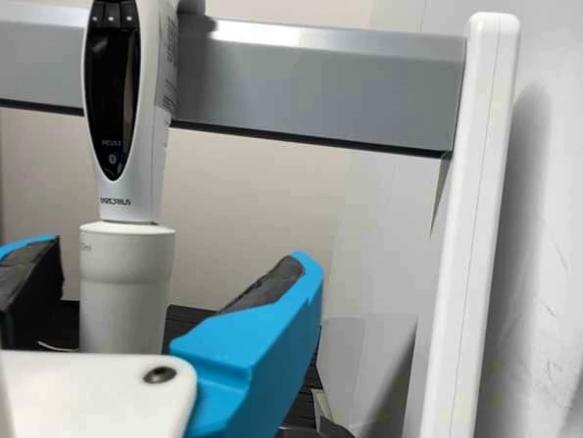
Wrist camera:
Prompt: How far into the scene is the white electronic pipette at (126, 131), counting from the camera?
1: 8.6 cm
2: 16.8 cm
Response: 2: 16.8 cm

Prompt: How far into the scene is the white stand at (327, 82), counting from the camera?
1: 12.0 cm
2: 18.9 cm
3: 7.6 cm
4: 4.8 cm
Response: 2: 18.9 cm

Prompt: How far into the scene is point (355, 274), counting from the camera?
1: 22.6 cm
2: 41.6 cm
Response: 2: 41.6 cm

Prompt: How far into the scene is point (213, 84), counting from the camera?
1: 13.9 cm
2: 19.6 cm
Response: 2: 19.6 cm

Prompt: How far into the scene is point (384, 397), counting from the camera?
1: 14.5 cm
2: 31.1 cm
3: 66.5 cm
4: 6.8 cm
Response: 2: 31.1 cm

